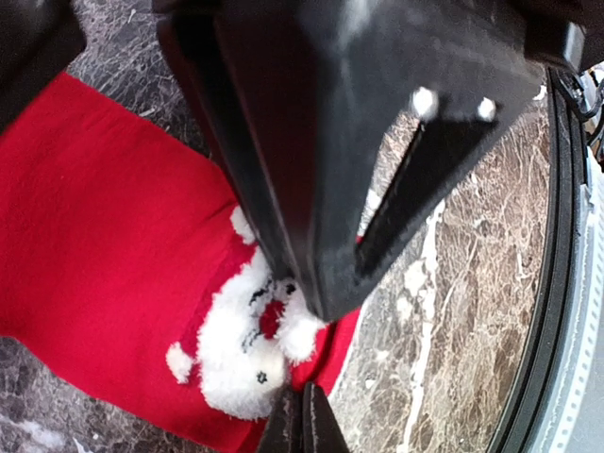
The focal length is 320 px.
From the lens, the point at column 489, row 171 is about 15cm away.
The depth at the point at column 95, row 39 is 10cm.
The estimated depth of the point at column 141, row 276 from the camera is 8cm.
Measured from the camera, the point at column 537, row 341 is 15cm away.
Taking depth into account, the point at column 518, row 160 and the point at column 95, row 39 are 23cm apart.
